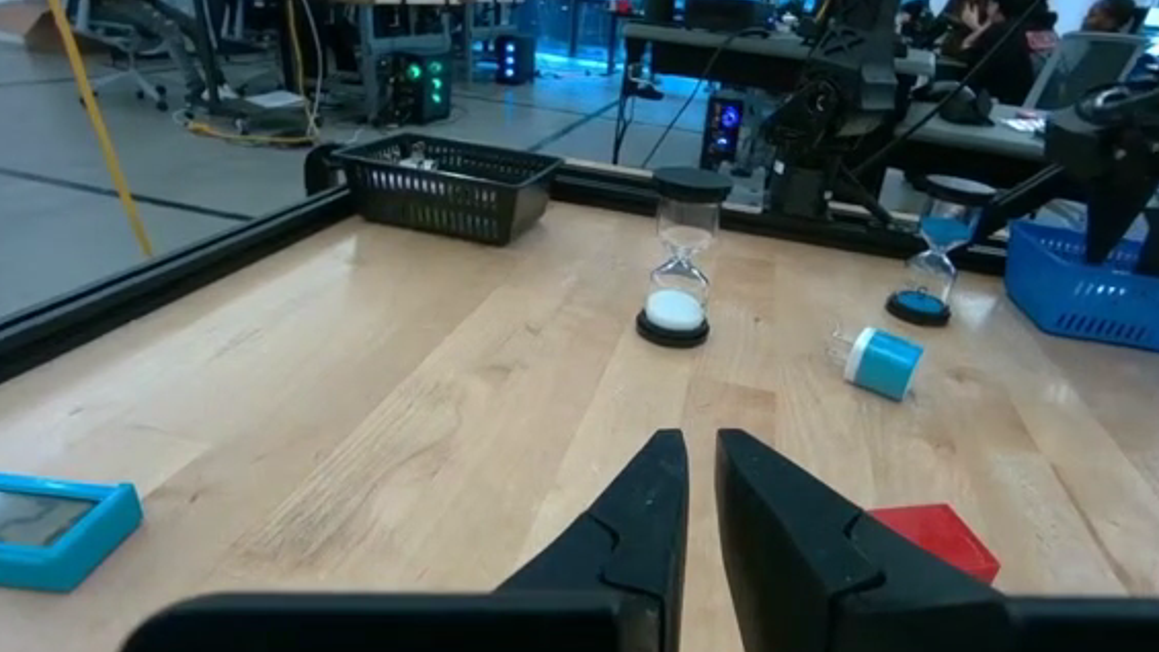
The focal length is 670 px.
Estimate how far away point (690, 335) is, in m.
0.402
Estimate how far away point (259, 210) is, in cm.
278.2
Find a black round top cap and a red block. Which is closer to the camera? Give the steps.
Black round top cap: at (684, 183), depth ~ 36.6 cm
Red block: at (930, 525), depth ~ 25.8 cm
Comparison: 25.8 < 36.6
Closer to the camera: red block
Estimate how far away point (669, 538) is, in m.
0.069
